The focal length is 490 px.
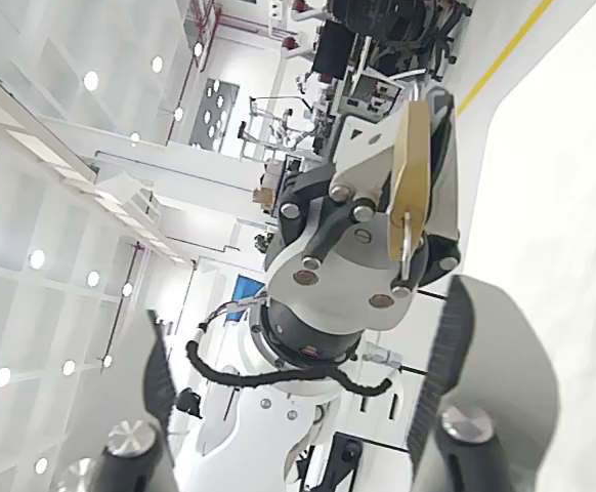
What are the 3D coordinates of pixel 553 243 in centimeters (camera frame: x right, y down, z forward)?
(20.6, -0.2, 40.2)

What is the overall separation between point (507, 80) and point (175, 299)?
16.051 feet

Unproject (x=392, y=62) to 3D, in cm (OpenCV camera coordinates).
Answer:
(92.3, -172.6, 491.3)

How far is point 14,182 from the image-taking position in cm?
458.3

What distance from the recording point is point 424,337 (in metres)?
2.179

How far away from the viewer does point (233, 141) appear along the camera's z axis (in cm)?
657.7

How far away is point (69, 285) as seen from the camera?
567.7 centimetres

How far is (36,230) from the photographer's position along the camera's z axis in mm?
4923

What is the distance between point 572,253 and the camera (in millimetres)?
373

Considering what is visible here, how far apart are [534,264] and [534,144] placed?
0.428ft

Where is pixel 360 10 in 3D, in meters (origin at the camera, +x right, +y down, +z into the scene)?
(0.573, -2.042, 4.564)

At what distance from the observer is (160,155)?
5377 millimetres

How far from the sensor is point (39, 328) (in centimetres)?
524.6

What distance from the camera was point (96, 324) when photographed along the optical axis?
6192 millimetres

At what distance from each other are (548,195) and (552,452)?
216 millimetres
